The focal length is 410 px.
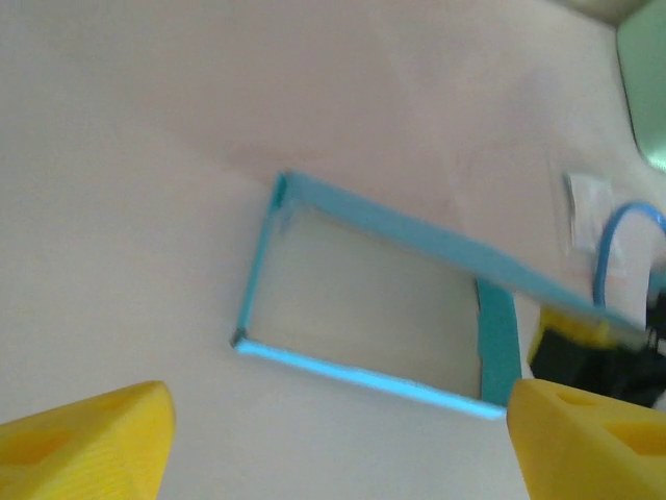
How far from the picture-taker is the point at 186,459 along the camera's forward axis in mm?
259

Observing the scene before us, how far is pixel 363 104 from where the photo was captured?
1.244 feet

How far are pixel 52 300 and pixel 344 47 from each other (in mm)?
323

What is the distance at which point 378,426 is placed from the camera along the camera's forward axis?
1.004 feet

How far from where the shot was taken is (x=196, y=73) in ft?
1.084

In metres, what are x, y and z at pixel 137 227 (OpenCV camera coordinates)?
(-0.137, -0.015, 0.285)

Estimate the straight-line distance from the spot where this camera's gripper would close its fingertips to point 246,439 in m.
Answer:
0.211

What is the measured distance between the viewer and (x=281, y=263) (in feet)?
1.028

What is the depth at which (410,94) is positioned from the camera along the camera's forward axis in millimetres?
402

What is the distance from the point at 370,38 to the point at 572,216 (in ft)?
0.918

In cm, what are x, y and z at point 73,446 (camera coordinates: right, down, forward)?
(-4.1, 3.1, 6.4)

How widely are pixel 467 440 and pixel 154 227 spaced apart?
292mm

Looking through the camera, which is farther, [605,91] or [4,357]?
[605,91]

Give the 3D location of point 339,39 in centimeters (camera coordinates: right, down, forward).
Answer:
(0.6, -20.1, 39.0)

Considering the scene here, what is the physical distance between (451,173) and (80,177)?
0.310 m

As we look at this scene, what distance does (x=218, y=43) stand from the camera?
0.344 metres

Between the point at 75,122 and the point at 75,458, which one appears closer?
the point at 75,458

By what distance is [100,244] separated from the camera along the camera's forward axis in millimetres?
274

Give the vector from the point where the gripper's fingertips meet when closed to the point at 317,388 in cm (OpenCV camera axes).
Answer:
(-1.3, 6.6, 20.5)

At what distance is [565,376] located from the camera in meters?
0.239

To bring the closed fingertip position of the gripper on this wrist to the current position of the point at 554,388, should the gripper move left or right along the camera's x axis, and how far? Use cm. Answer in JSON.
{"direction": "right", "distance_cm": 4.4}

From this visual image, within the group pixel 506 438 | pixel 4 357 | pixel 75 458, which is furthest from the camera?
pixel 506 438

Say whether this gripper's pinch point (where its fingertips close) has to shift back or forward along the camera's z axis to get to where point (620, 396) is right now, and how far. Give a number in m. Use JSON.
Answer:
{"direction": "forward", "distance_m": 0.125}

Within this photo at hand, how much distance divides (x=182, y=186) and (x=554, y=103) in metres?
0.424

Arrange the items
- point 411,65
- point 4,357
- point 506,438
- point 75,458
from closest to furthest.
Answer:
point 75,458 → point 4,357 → point 506,438 → point 411,65

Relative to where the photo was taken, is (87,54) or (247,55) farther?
(247,55)

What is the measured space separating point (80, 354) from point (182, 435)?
8.2 centimetres
